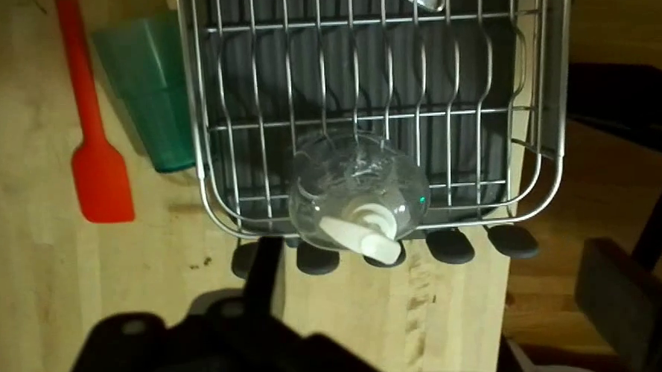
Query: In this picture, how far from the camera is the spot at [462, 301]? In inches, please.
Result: approximately 25.3 inches
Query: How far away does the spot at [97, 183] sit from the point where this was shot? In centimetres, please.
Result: approximately 58.2 centimetres
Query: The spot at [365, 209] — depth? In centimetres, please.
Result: approximately 40.8 centimetres
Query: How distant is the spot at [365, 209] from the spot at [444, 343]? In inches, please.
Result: approximately 12.7 inches
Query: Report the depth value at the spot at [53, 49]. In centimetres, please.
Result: approximately 54.9 centimetres
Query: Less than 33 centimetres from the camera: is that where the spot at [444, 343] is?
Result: nope
